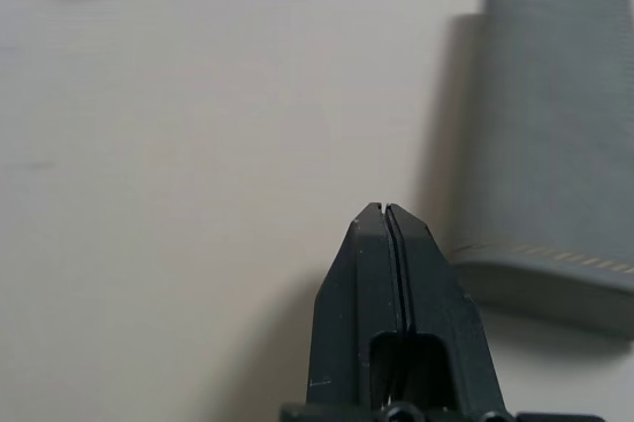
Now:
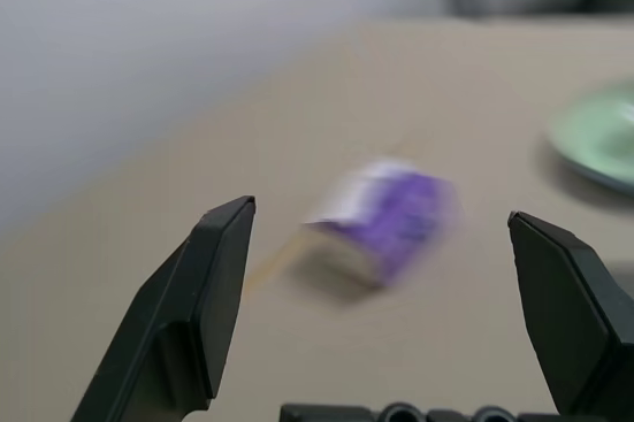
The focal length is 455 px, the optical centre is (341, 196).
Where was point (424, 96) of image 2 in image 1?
out of view
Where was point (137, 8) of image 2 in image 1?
out of view
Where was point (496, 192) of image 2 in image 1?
out of view
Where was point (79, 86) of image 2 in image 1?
out of view
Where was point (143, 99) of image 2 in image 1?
out of view
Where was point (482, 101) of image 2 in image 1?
out of view
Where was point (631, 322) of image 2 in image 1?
on the gripper
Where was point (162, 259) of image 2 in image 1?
out of view
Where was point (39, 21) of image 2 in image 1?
out of view
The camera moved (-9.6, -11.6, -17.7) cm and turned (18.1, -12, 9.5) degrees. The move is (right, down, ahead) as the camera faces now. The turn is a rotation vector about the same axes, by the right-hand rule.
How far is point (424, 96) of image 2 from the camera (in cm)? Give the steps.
Same point in image 1: out of view, so can't triangulate
Estimated depth ≈ 75.2 cm
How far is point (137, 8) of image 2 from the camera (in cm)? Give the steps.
Same point in image 1: out of view, so can't triangulate
Estimated depth ≈ 96.6 cm
